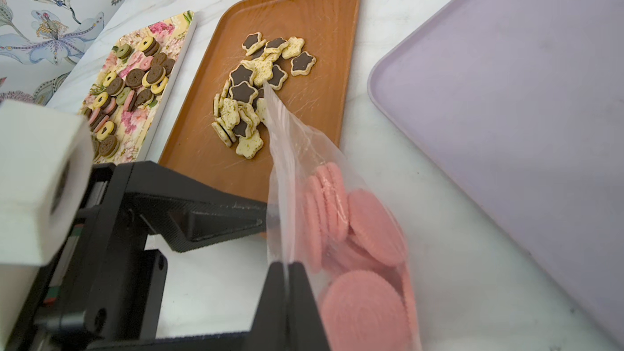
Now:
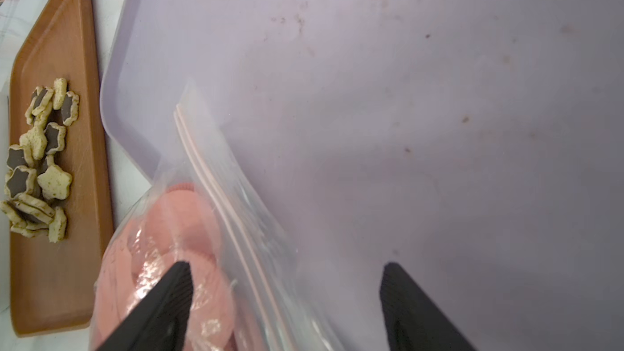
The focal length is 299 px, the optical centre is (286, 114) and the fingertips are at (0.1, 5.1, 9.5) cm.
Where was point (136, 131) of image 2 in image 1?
[399, 113]
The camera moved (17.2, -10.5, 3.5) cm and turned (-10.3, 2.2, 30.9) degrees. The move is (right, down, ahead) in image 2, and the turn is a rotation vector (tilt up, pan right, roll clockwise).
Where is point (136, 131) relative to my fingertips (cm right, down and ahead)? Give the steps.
In image 1: (399, 113)
Lens distortion: small
With the camera's turn undone = (399, 113) rotated by (10.3, -2.2, -30.9) degrees = (359, 5)
Parallax in x = 359 - 136 = 223 px
Pixels from centre = 359 - 286 = 73 px
Depth = (focal length * move right - pixels from centre * move ahead) / parallax = (299 * 17.2 - 73 * 3.5) / 223 = (5142.8 - 255.5) / 223 = 4887.3 / 223 = 21.9 cm
Right of the camera = (x - centre x) * depth / focal length = (136 - 286) * 21.9 / 299 = -11.0 cm
Down from the camera = (y - centre y) * depth / focal length = (131 - 114) * 21.9 / 299 = 1.2 cm
From the fingertips = (right, down, depth) - fingertips = (-11.0, 1.2, 21.9) - (0.1, 5.1, 9.5) = (-11.1, -3.9, 12.4) cm
If I closed now, would that point be between the fingertips? no
